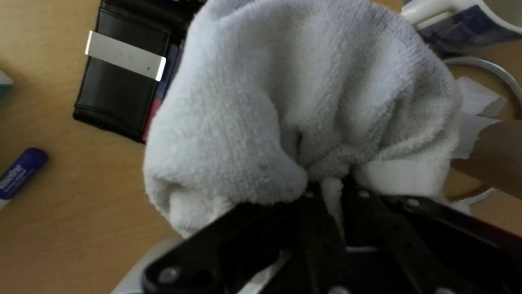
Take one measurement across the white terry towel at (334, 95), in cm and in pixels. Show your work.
Actual size ≈ 11.7 cm
Edges: (151, 125), (452, 77)
Size in the image = √((452 - 151)² + (125 - 77)²) = 305 px
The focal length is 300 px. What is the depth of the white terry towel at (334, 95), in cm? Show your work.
Depth = focal length · actual size / size in the image = 300 · 11.7 / 305 = 11.5 cm
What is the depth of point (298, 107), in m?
0.121
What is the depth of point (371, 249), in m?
0.098
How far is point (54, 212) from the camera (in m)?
0.283
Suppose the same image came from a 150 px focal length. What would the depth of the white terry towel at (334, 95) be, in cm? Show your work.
Depth = focal length · actual size / size in the image = 150 · 11.7 / 305 = 5.8 cm
